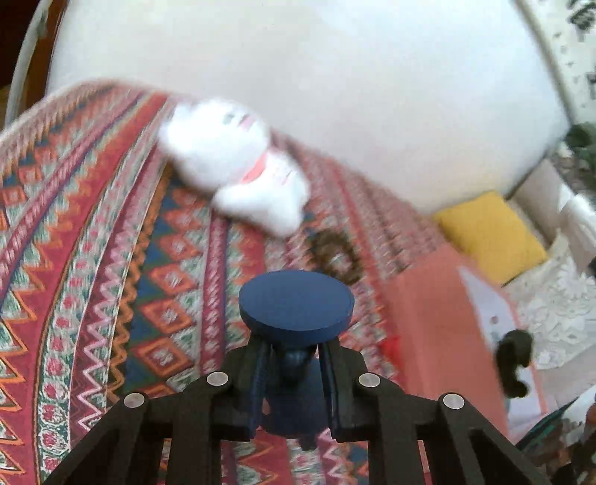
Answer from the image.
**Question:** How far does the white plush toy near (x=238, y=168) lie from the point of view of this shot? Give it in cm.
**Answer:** 29.4 centimetres.

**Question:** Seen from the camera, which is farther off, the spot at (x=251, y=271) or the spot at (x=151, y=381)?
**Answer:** The spot at (x=251, y=271).

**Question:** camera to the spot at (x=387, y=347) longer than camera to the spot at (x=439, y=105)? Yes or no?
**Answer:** No.

